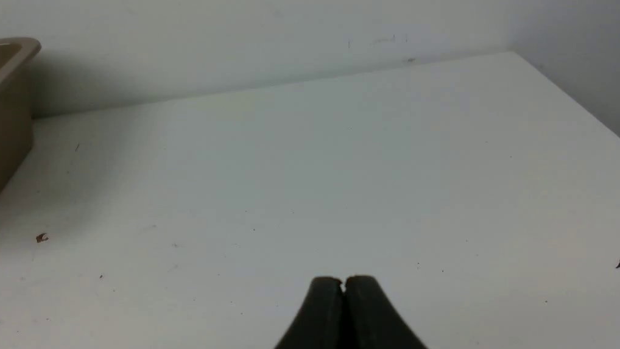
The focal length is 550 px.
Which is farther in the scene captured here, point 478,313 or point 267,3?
point 267,3

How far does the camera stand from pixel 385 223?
383 mm

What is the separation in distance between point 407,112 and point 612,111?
32.6 cm

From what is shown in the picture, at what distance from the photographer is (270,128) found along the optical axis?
0.509 meters

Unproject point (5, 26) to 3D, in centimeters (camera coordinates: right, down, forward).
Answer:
(-28.4, -13.8, 52.7)

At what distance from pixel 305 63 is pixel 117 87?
194 millimetres

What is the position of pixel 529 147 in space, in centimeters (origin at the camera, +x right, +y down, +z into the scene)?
(17.7, -2.2, 44.3)

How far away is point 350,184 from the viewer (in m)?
0.424

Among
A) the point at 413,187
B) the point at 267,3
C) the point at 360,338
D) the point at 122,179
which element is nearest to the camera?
the point at 360,338

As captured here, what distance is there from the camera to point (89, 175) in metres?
0.475

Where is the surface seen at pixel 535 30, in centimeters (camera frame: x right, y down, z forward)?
(24.6, -15.7, 59.8)

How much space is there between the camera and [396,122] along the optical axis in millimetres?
495

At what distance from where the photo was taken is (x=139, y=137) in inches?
20.50

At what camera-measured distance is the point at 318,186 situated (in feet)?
1.401

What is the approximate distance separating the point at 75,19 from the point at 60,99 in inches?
3.47

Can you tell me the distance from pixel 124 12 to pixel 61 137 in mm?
133

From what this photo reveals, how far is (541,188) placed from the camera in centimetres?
39.7

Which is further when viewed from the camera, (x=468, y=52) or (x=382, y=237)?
(x=468, y=52)

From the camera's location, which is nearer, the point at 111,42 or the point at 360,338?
the point at 360,338

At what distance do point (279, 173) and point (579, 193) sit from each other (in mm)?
224

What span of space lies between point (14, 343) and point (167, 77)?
31.9 centimetres

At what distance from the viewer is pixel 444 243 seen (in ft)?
1.177

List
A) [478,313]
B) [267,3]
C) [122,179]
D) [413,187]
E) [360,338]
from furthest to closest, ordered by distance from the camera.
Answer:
[267,3] > [122,179] > [413,187] > [478,313] > [360,338]
